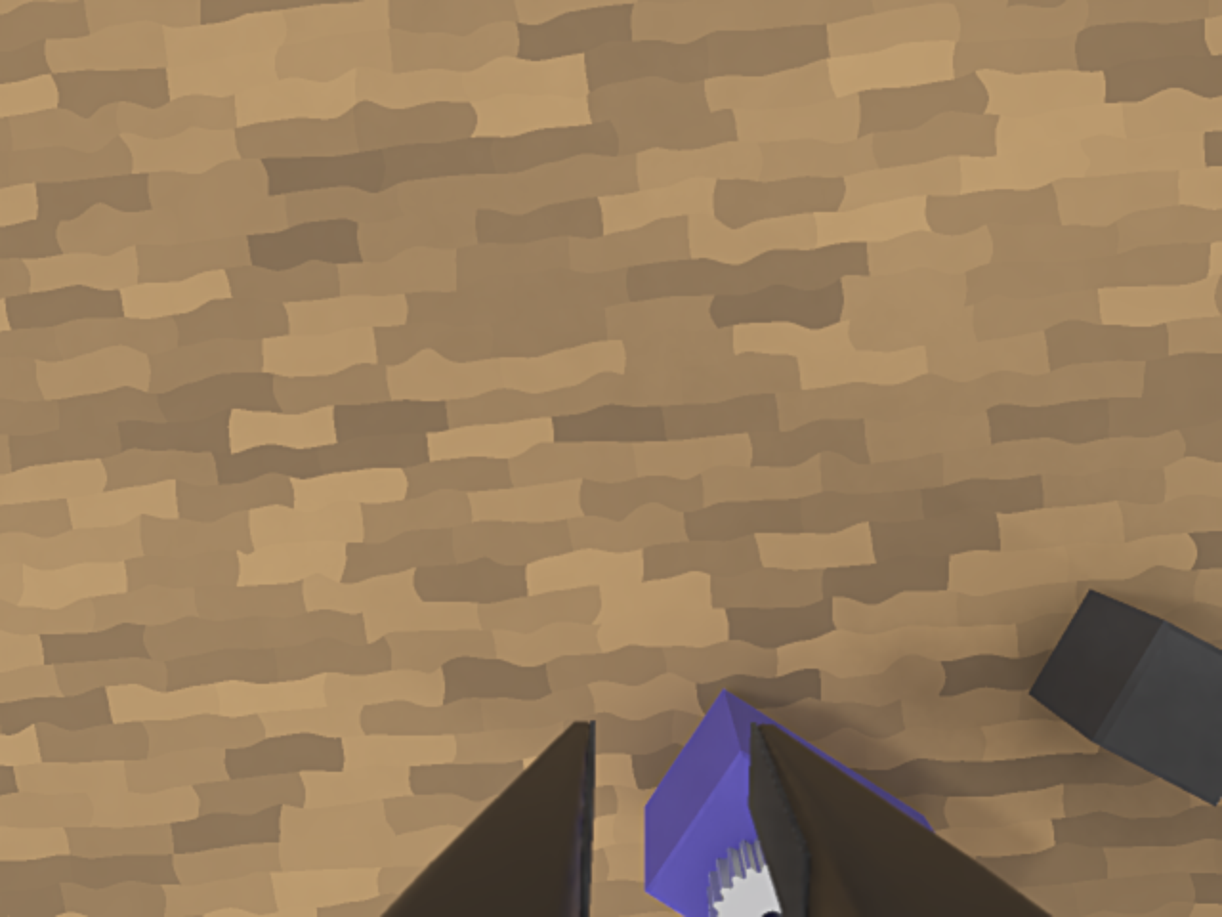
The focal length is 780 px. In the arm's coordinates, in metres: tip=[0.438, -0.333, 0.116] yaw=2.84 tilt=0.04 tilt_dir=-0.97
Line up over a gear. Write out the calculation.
Gear: at (741, 885)
Going straight down, the gripper lands at: (659, 616)
Offset right in the picture: about 0.016 m
Offset up in the picture: about -0.042 m
Picture right, in the arm's axes = (cos(yaw), sin(yaw)) = (cos(2.84), sin(2.84)) = (-0.955, 0.297)
Picture up, in the arm's axes = (-sin(yaw), cos(yaw)) = (-0.297, -0.955)
Move = offset right * picture right + offset up * picture up = 0.016 * (-0.955, 0.297) + (-0.042) * (-0.297, -0.955) = (-0.003, 0.045) m
Target = tip + move = (0.438, -0.333) + (-0.003, 0.045) = (0.435, -0.288) m
Distance to move = sqrt((-0.003)^2 + 0.045^2) = 0.045 m
Already lined up (within 0.02 m)? 0.045 >= 0.02, so no
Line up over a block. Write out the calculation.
Block: at (1140, 692)
Going straight down, the gripper lands at: (659, 616)
Offset right in the picture: about 0.105 m
Offset up in the picture: about -0.005 m
Picture right, in the arm's axes = (cos(yaw), sin(yaw)) = (cos(2.84), sin(2.84)) = (-0.955, 0.297)
Picture up, in the arm's axes = (-sin(yaw), cos(yaw)) = (-0.297, -0.955)
Move = offset right * picture right + offset up * picture up = 0.105 * (-0.955, 0.297) + (-0.005) * (-0.297, -0.955) = (-0.099, 0.036) m
Target = tip + move = (0.438, -0.333) + (-0.099, 0.036) = (0.339, -0.297) m
Distance to move = sqrt((-0.099)^2 + 0.036^2) = 0.105 m
Already lined up (within 0.02 m)? 0.105 >= 0.02, so no
